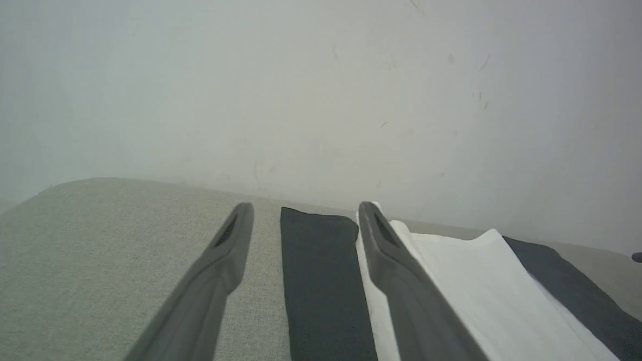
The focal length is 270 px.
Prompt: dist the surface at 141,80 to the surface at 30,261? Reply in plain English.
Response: approx 15.1 inches

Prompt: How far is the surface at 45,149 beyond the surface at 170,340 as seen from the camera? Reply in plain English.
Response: Roughly 20.4 inches.

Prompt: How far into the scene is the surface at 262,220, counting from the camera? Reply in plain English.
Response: 14.7 inches from the camera.

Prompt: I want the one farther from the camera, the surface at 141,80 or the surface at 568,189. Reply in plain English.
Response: The surface at 568,189 is further away.

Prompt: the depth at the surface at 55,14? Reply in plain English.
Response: The camera is 17.9 inches from the surface at 55,14.

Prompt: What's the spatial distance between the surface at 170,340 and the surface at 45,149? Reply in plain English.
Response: About 31.3 inches apart.

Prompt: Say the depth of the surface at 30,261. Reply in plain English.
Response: I'd say 9.7 inches.

